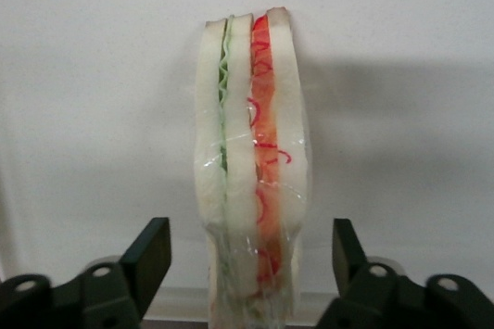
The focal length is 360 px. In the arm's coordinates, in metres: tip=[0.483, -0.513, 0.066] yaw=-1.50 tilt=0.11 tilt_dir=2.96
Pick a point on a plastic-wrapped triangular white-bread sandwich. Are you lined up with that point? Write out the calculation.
Plastic-wrapped triangular white-bread sandwich: pixel (250, 165)
Where the gripper would land: (253, 230)
Gap right in the image ≈ -0.001 m
Gap up in the image ≈ 0.034 m
Image right, in the arm's axes = (cos(yaw), sin(yaw)) = (cos(-1.50), sin(-1.50)) = (0.071, -0.997)
Image up, in the arm's axes = (-sin(yaw), cos(yaw)) = (0.997, 0.071)
Move = gap right · image right + gap up · image up = -0.001 · (0.071, -0.997) + 0.034 · (0.997, 0.071) = (0.034, 0.003) m
Target = tip + move = (0.483, -0.513) + (0.034, 0.003) = (0.517, -0.510) m
Distance to move = √(0.034² + 0.003²) = 0.034 m
Lined up (within 0.02 m)? 0.034 ≥ 0.02, so no
